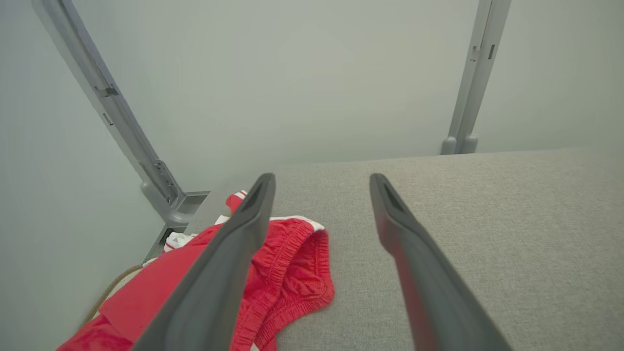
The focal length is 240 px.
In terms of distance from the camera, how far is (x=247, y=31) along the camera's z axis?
1.906ft

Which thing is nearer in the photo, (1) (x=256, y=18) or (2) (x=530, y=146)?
(1) (x=256, y=18)

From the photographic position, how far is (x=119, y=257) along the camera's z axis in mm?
606

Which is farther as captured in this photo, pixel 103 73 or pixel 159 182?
pixel 159 182

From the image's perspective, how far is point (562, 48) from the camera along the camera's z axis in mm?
564

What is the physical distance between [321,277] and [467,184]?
0.927ft

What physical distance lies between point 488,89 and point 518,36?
0.14 meters

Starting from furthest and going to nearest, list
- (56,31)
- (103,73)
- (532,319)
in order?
1. (103,73)
2. (56,31)
3. (532,319)

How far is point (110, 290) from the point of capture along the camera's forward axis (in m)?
0.54

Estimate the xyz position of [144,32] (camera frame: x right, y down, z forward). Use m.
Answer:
(-0.427, -0.346, 0.587)

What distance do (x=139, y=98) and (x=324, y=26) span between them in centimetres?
57.6

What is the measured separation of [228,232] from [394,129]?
718 millimetres

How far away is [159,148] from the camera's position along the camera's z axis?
31.53 inches

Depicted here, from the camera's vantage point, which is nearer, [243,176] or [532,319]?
[532,319]

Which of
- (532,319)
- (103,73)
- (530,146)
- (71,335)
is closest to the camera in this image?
(532,319)

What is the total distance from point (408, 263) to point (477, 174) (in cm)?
41.7

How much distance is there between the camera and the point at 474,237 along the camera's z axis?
30.3cm

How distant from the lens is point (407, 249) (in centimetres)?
7.2

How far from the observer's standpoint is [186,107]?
707 mm

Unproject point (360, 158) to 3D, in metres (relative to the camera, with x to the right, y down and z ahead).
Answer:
(0.159, -0.033, 0.784)

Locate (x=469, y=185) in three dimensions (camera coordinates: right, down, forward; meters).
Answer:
(0.253, 0.028, 0.378)

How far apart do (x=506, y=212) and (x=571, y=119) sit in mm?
634

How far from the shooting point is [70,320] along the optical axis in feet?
1.53
